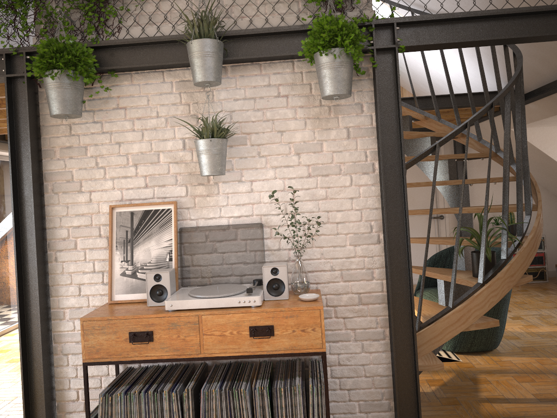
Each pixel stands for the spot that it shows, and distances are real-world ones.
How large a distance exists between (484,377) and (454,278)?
4.23 feet

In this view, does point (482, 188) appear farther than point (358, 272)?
Yes

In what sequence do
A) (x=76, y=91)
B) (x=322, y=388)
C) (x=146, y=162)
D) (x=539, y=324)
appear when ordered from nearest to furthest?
(x=322, y=388) → (x=76, y=91) → (x=146, y=162) → (x=539, y=324)

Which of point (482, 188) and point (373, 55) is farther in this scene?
point (482, 188)

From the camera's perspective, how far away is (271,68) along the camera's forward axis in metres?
2.92

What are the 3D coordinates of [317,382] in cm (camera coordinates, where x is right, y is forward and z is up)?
(20, 248, -100)

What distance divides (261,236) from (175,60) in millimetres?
1183

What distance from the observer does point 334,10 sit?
291 centimetres

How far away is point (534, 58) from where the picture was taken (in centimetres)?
442

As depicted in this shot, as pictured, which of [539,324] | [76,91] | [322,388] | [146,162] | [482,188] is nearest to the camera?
[322,388]

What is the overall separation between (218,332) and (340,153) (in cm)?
124

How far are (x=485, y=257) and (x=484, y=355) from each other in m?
1.48

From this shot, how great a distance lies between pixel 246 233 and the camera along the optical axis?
2.91 meters

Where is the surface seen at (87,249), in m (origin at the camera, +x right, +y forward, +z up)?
(-1.18, 2.98, -0.38)

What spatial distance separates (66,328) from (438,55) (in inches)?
190

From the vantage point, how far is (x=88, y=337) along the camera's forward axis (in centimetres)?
250

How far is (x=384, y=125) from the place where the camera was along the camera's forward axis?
2.85 m

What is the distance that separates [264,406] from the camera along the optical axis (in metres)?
2.47

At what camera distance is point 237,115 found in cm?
293

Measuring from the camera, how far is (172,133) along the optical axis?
2952 millimetres

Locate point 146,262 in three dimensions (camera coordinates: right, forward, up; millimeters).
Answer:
(-785, 2856, -439)

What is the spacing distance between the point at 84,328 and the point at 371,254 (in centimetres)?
164

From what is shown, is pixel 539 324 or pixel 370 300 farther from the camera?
pixel 539 324
